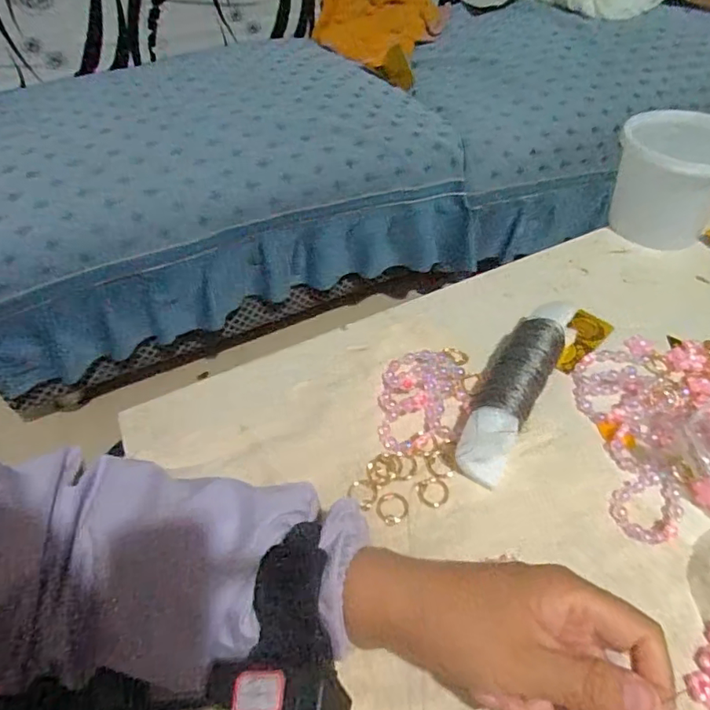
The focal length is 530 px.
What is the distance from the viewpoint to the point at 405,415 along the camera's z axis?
44.3 cm

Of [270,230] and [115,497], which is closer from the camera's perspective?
[115,497]

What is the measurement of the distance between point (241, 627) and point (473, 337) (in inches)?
11.94

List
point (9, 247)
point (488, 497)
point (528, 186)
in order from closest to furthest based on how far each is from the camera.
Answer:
1. point (488, 497)
2. point (9, 247)
3. point (528, 186)

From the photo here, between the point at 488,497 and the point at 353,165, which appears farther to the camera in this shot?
the point at 353,165

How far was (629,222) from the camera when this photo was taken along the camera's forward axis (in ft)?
1.96

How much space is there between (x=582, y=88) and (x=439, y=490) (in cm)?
103.1

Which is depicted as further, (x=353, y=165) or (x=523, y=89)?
(x=523, y=89)

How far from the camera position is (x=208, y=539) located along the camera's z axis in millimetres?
308

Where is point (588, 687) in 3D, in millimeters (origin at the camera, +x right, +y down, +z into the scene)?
(106, 148, 243)

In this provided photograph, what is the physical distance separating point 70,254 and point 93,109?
1.091 ft

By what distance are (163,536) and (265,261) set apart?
0.77m

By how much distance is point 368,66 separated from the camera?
122.1 centimetres

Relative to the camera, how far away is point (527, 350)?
435 mm

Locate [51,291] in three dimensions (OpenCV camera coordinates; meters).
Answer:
(-0.466, -0.103, 0.855)

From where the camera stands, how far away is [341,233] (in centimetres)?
103.8

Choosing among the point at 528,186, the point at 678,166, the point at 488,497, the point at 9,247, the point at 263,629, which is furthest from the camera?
the point at 528,186

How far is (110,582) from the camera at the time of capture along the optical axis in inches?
12.03

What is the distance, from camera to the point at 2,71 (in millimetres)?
1097

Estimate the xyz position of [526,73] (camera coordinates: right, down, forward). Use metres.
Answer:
(0.384, -0.628, 1.105)

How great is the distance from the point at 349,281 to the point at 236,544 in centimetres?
88.7

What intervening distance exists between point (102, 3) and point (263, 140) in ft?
1.80

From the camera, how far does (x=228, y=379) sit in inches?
19.23
